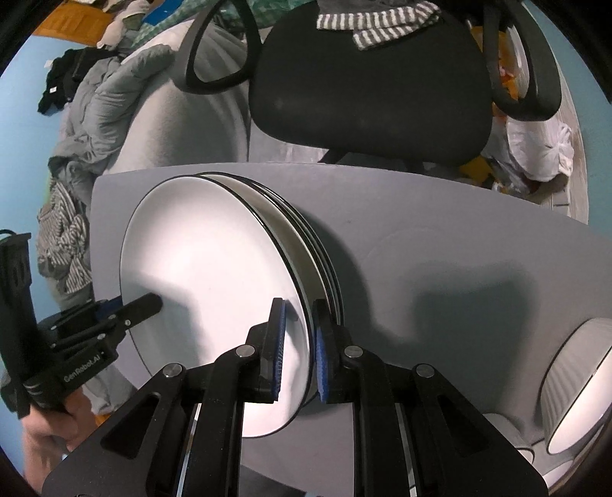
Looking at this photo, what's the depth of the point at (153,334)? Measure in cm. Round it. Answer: 15 centimeters
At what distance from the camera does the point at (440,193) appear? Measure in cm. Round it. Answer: 11 centimeters
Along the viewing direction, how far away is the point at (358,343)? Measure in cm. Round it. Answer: 14 centimeters
